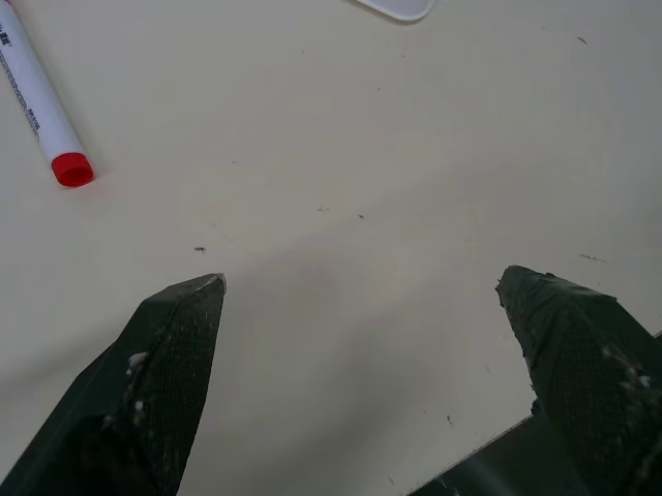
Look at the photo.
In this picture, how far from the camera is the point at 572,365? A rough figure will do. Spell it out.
three inches
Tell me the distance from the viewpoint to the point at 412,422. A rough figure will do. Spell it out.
six inches
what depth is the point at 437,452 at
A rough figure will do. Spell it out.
six inches
